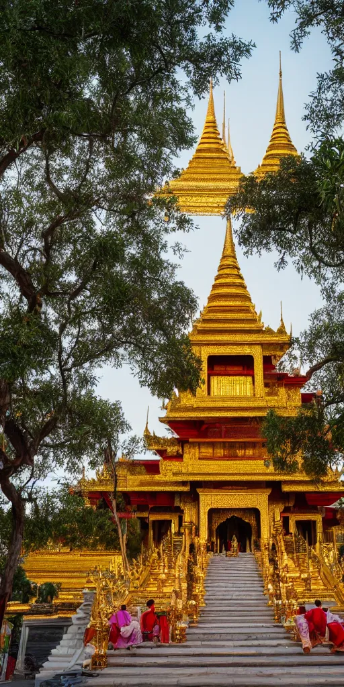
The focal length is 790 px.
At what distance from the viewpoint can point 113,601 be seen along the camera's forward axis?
49.7ft

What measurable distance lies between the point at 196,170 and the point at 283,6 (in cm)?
2989

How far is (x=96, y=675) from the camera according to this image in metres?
11.9

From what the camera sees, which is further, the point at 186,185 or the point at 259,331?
the point at 186,185

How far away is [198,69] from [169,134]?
4.13 feet

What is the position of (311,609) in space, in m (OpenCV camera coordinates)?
(2.47, 4.72, 13.98)

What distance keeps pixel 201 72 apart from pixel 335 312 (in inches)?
220

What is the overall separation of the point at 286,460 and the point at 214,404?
1384cm

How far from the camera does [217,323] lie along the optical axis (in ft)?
102

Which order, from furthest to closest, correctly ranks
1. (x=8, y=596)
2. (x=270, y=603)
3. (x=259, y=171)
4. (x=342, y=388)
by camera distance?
(x=259, y=171) → (x=270, y=603) → (x=342, y=388) → (x=8, y=596)

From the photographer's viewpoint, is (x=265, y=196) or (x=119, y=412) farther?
(x=119, y=412)

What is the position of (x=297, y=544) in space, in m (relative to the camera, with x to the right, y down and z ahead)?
(3.80, 6.10, 23.94)

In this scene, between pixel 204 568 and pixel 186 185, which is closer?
pixel 204 568

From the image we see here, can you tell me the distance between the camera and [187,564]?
795 inches

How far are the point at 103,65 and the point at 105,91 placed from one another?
2.51 ft

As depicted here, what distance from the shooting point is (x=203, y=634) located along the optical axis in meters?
14.7

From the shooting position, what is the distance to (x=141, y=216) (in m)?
13.4

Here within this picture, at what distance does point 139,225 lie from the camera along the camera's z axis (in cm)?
1323

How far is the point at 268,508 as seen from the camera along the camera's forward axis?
91.7 ft

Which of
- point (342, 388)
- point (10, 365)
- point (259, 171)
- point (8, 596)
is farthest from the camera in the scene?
point (259, 171)

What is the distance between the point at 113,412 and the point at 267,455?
45.7 feet

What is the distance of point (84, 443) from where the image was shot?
1443 centimetres

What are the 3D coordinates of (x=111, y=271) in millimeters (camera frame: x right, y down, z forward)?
(-962, -1142, 12484)
